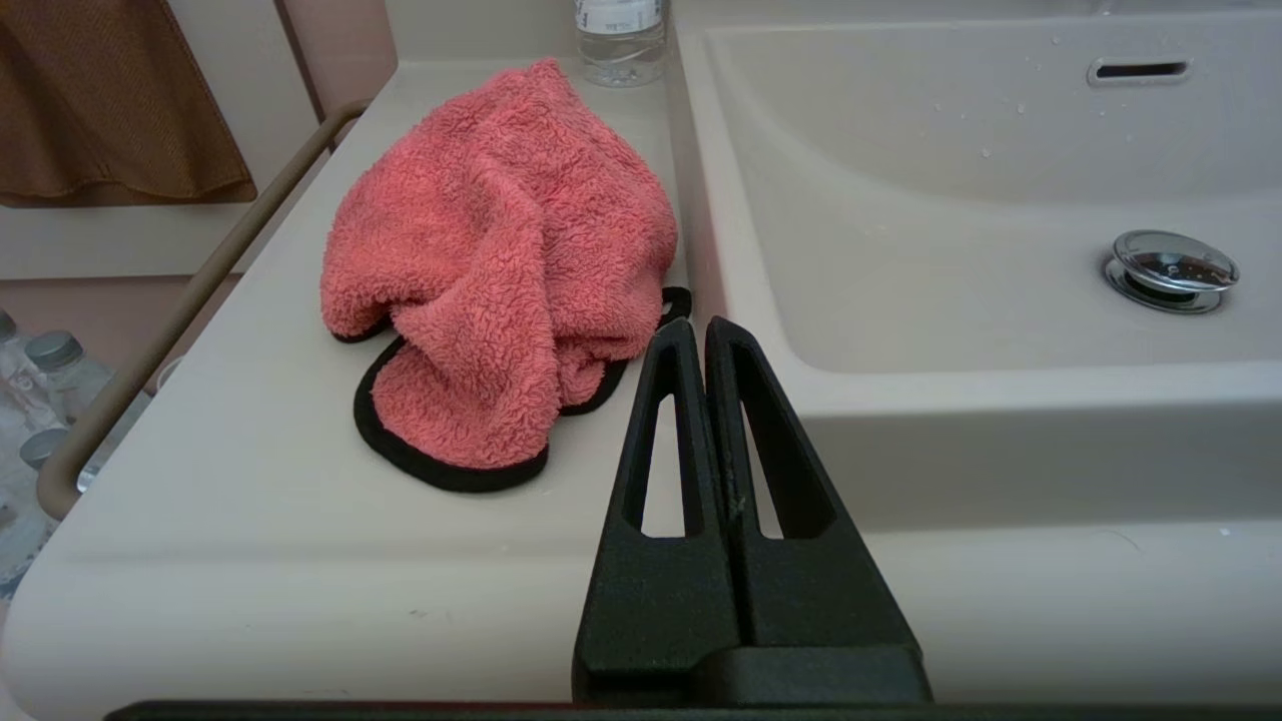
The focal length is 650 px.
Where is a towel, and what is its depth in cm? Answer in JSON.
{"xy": [501, 246], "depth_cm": 21.3}
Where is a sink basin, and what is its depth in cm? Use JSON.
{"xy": [923, 166], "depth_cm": 46.3}
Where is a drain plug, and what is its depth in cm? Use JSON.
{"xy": [1168, 271], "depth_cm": 39.6}
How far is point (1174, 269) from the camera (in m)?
0.397
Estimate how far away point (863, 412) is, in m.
0.169
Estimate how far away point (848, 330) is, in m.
0.358
